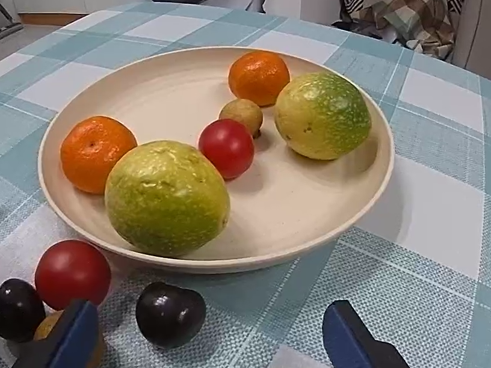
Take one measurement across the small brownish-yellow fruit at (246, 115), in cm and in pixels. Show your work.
Actual span ~ 2.3 cm
Opposite edges: (226, 104), (261, 124)
Span in the image = sqrt((261 - 226)**2 + (124 - 104)**2) = 40 px
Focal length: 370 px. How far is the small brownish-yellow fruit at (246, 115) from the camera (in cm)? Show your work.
Distance = focal length * actual span / span in the image = 370 * 2.3 / 40 = 21.3 cm
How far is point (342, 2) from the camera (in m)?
1.299
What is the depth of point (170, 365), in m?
0.134
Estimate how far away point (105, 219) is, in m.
0.181
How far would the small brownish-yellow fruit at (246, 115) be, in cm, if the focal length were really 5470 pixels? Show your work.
Distance = focal length * actual span / span in the image = 5470 * 2.3 / 40 = 314.5 cm
